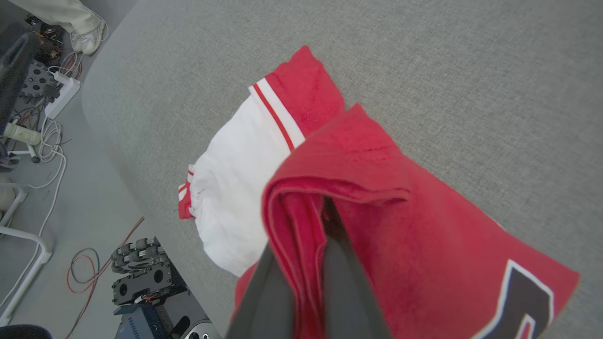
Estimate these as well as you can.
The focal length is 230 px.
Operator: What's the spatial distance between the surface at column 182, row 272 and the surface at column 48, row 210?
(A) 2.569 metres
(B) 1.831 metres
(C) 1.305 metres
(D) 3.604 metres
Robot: (C)
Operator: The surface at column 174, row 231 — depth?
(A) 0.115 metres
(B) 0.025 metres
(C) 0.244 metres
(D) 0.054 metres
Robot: (C)
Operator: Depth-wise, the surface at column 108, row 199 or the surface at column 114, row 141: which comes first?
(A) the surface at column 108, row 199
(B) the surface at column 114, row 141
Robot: (B)
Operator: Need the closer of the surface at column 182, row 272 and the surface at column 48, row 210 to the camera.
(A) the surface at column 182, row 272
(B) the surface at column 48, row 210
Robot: (A)
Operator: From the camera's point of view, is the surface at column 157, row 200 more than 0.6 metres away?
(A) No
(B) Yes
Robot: (A)
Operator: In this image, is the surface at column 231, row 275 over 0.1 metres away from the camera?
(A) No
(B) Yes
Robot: (B)
